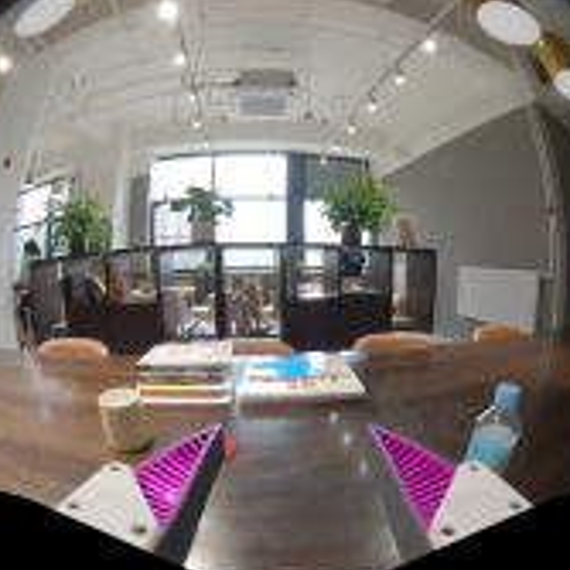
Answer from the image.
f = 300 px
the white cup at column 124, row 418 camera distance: 41 centimeters
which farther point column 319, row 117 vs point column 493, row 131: point column 319, row 117
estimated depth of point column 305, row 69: 378 centimeters
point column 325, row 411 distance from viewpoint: 58 centimeters
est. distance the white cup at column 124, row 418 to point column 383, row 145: 698 centimeters
